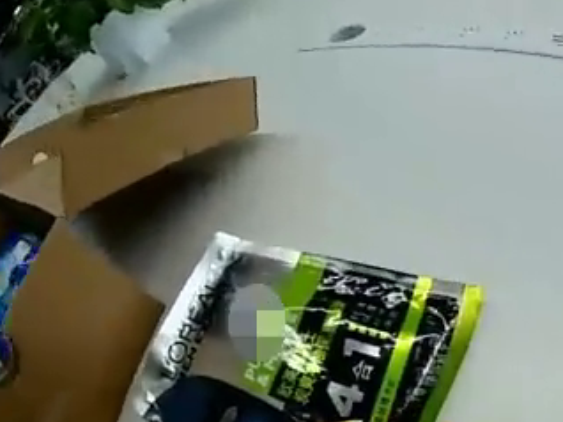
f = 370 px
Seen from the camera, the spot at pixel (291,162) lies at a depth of 0.255 m.
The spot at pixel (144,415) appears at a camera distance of 0.179 m.
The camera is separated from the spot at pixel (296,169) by 0.248 m.
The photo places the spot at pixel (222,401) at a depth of 0.162 m.
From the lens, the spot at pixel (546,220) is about 0.150 m away.
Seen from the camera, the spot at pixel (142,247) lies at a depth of 0.271 m.
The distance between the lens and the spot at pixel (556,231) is 0.144 m.
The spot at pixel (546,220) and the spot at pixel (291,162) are 0.165 m apart.
